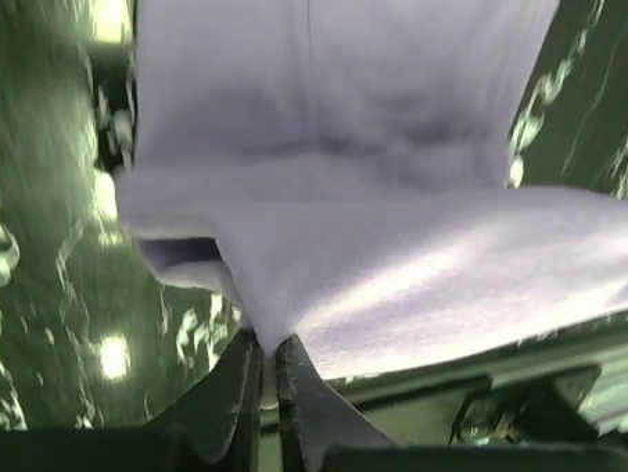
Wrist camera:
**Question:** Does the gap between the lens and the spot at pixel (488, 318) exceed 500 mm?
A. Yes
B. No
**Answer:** B.

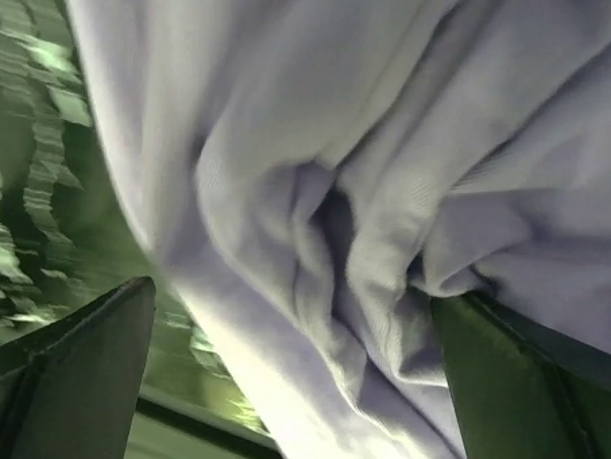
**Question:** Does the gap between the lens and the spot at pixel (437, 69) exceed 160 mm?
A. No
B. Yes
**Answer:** A.

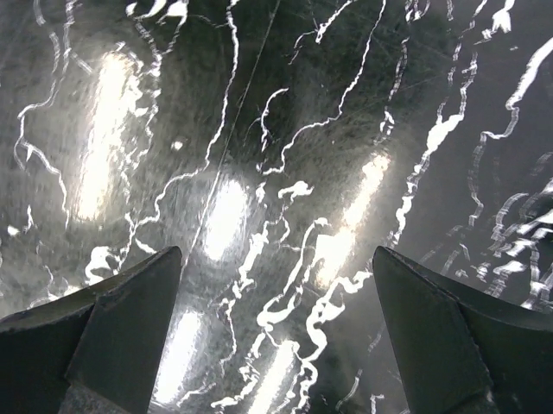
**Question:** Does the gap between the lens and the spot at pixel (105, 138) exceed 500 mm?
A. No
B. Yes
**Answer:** A.

